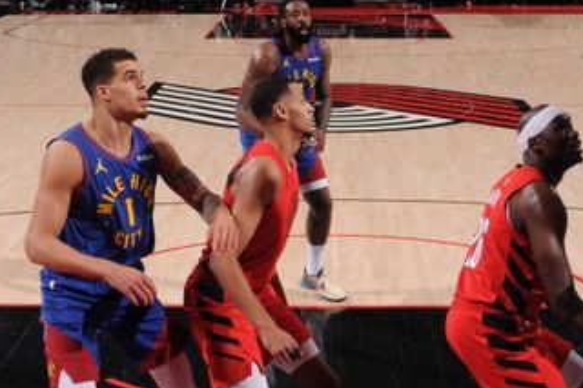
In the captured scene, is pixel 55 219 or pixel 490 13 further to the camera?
pixel 490 13

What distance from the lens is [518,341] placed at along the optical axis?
384 cm

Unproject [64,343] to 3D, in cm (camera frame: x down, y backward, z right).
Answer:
(48, -398, -73)

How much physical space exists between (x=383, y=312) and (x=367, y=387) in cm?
109

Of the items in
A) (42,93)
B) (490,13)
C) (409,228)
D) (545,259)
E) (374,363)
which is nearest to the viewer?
(545,259)

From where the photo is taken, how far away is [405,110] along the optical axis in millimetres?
12998

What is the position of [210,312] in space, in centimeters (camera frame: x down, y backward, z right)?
(39, -412, -27)

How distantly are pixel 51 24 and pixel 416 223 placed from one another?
14.8 m

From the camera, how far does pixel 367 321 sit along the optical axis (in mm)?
6596

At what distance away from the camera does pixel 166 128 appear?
12003 mm

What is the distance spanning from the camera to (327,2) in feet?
79.8

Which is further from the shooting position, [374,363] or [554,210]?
[374,363]

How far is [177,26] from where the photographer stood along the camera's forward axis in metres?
21.5

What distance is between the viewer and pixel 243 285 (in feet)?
12.7

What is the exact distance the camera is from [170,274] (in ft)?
24.4

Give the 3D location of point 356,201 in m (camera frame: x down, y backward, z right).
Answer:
(0.05, -9.26, 0.49)

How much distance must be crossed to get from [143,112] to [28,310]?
3.00 m

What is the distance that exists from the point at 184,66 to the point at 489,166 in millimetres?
6836

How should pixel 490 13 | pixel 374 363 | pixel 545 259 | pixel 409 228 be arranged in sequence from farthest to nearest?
pixel 490 13 > pixel 409 228 > pixel 374 363 > pixel 545 259

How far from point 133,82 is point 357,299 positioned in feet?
10.4

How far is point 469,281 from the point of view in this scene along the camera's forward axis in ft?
12.9

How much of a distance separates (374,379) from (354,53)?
39.1 feet

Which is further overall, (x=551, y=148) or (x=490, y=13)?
(x=490, y=13)
